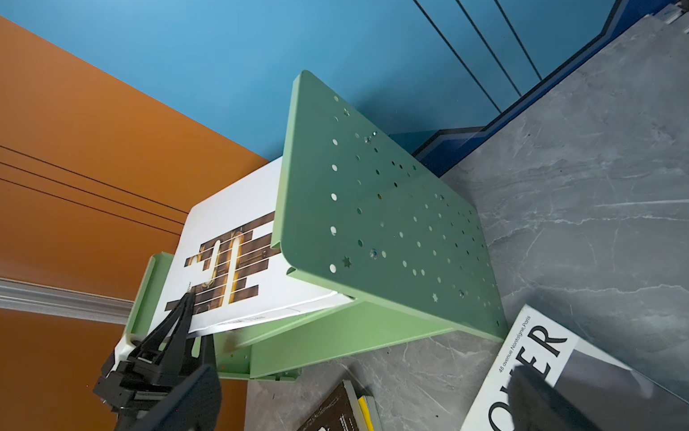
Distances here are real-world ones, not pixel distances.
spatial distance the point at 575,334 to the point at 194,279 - 43.7 centimetres.
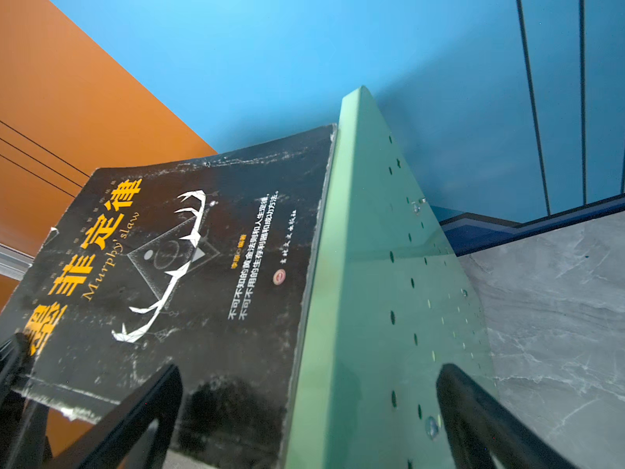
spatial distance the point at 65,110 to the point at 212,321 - 37.3 centimetres.
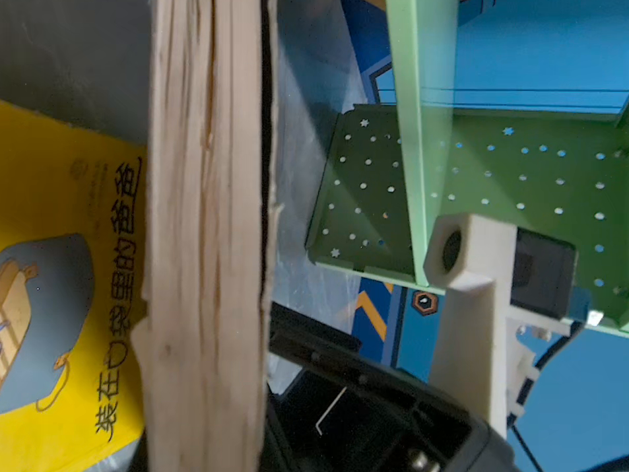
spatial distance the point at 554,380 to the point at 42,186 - 86.2 centimetres.
